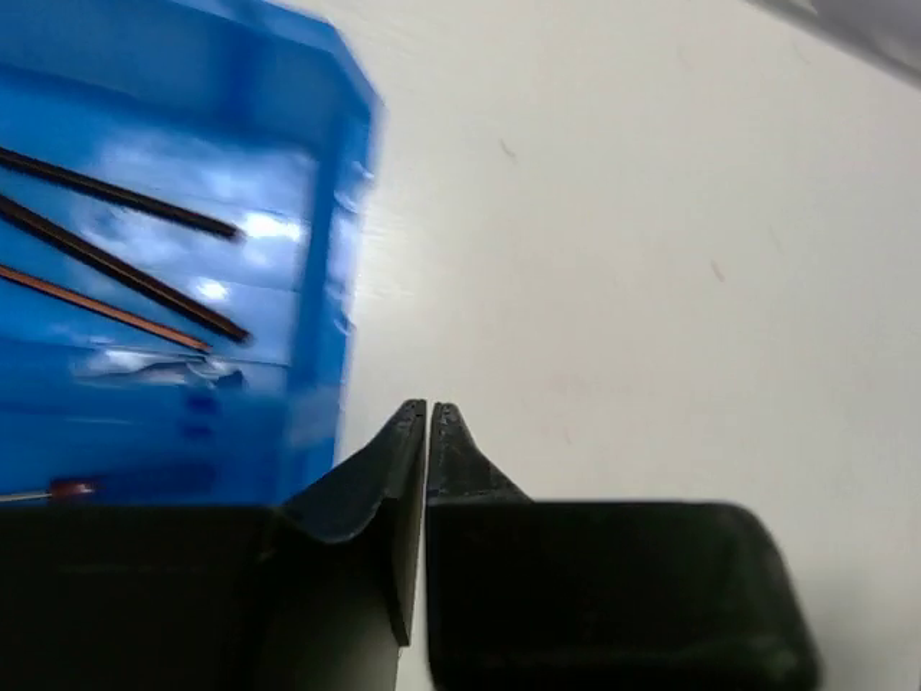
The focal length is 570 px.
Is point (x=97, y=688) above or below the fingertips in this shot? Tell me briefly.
Point (x=97, y=688) appears below the fingertips in the shot.
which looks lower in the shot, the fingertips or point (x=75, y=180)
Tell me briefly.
The fingertips are lower in the shot.
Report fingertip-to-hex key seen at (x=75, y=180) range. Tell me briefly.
0.229 m.
